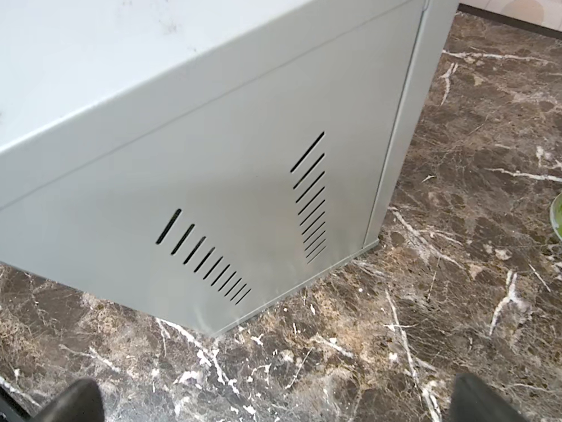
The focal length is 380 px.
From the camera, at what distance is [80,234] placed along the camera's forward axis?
15.2 centimetres

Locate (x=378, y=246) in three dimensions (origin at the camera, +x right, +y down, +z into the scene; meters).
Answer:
(0.112, 0.037, 0.440)

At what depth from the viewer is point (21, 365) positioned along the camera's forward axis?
0.441 m

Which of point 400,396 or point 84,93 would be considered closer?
point 84,93

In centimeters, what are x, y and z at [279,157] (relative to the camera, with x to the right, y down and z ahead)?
(-0.1, -2.4, 18.1)

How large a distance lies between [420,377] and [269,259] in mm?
209

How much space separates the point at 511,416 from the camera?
0.082 m

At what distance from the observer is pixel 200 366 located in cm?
41.8

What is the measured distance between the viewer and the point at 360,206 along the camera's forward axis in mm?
303

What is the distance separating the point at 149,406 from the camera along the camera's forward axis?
1.348 ft

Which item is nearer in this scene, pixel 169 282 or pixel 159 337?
pixel 169 282

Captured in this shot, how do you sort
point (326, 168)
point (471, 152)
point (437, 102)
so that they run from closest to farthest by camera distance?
point (326, 168) → point (471, 152) → point (437, 102)

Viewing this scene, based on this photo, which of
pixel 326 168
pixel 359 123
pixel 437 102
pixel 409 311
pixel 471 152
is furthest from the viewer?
pixel 437 102

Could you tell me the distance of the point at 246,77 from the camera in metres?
0.126

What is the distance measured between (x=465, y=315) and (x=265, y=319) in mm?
209

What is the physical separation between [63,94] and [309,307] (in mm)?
355

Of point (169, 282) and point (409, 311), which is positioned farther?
point (409, 311)

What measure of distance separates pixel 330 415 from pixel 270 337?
90 mm

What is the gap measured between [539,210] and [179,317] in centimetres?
40.4

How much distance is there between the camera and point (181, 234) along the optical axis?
0.639 feet

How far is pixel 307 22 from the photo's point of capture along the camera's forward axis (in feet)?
0.389

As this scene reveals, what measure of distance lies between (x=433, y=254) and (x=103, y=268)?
35.6 centimetres

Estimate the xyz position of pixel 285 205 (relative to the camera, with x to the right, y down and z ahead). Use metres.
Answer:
(0.003, -0.004, 0.233)
